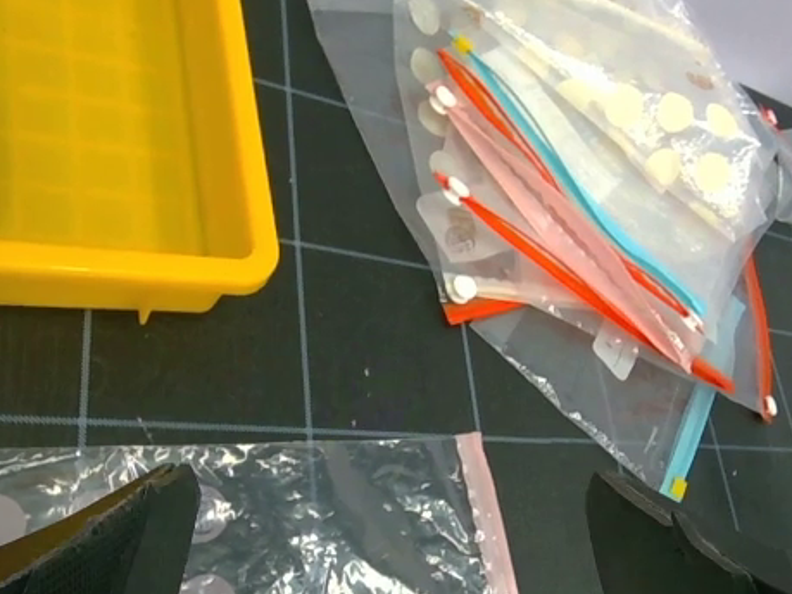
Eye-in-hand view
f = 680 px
The straight-line distance between the gripper tips and the yellow tray at (111, 185) is 25.8 cm.
